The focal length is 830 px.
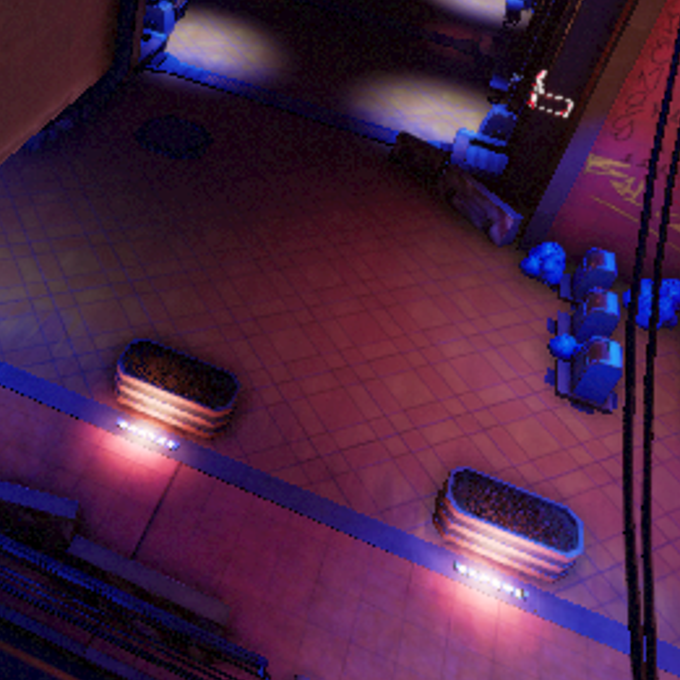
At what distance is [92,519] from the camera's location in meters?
13.7

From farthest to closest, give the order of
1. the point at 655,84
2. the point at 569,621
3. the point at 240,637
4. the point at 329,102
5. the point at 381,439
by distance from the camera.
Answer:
the point at 329,102
the point at 655,84
the point at 381,439
the point at 569,621
the point at 240,637

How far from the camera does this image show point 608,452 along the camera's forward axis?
59.5ft

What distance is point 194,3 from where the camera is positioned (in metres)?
28.8

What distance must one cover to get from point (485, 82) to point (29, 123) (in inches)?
1151

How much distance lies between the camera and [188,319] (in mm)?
17438

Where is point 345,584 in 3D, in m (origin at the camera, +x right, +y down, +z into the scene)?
(-0.05, 3.75, 14.34)

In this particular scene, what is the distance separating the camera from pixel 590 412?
18.8m

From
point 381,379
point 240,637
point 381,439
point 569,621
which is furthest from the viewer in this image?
point 381,379

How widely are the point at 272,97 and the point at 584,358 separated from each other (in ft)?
40.0

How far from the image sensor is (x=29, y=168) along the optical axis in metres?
19.6

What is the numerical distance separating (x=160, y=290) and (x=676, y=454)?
35.8ft

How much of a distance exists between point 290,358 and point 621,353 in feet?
22.3

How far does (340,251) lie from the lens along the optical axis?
20.5 metres

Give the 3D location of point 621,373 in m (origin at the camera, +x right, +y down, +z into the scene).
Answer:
(5.45, 0.48, 18.24)

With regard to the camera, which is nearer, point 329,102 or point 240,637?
point 240,637

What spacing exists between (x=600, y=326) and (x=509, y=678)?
27.4ft

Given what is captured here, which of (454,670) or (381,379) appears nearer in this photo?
(454,670)

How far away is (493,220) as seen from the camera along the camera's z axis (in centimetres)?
2229

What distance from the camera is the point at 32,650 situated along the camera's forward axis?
12291mm

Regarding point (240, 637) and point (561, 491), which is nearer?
point (240, 637)

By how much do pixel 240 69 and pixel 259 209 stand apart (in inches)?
302

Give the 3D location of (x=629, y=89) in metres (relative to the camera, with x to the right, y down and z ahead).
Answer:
(6.37, -5.73, 19.33)
